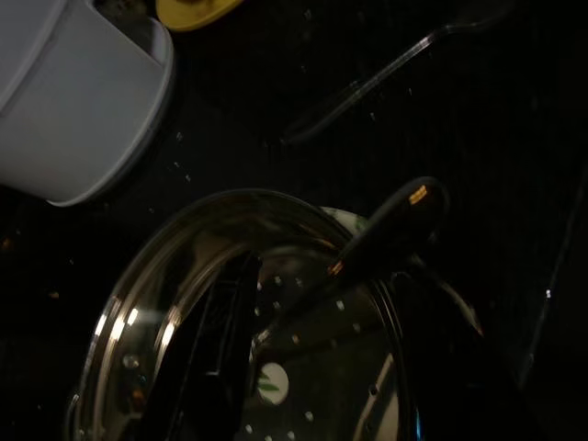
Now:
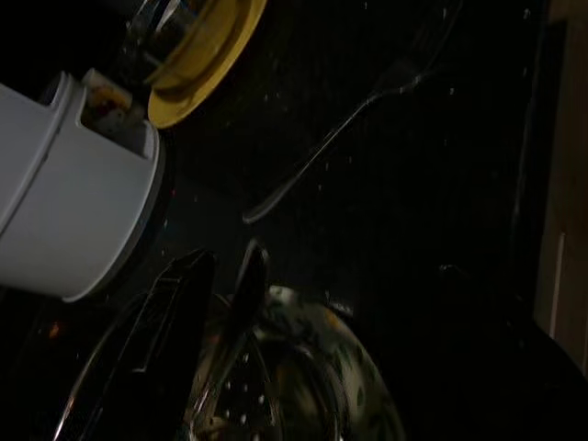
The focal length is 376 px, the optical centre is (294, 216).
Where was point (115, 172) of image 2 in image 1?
[126, 70]
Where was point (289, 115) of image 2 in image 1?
[338, 36]
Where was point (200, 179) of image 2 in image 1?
[223, 92]
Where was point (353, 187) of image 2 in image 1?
[412, 120]
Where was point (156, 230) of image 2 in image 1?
[167, 140]
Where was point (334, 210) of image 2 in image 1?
[389, 141]
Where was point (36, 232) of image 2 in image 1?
[37, 124]
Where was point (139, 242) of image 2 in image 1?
[144, 151]
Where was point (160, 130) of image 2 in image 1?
[172, 33]
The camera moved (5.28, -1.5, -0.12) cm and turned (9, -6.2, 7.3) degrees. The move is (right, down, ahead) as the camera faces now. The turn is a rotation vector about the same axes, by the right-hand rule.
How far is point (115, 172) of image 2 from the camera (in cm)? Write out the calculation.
In image 1: (126, 70)
Lens distortion: small
With the camera's turn undone = (126, 70) rotated by (-9, 6.2, -7.3) degrees = (166, 157)
Shift in x = 166 − 115 = 51 px
Pixels from centre = 166 − 294 = -128 px
Depth = (focal length × move right − pixels from centre × move ahead) / shift = (376 × 5.28 − (-128) × (-0.12)) / 51 = (1985.28 − 15.36) / 51 = 1969.92 / 51 = 38.6 cm
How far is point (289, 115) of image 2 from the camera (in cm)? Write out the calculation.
In image 1: (338, 36)
Lens distortion: small
With the camera's turn undone = (338, 36) rotated by (-9, 6.2, -7.3) degrees = (357, 96)
Shift in x = 357 − 289 = 68 px
Pixels from centre = 357 − 294 = 63 px
Depth = (focal length × move right − pixels from centre × move ahead) / shift = (376 × 5.28 − 63 × (-0.12)) / 68 = (1985.28 − (-7.56)) / 68 = 1992.84 / 68 = 29.3 cm
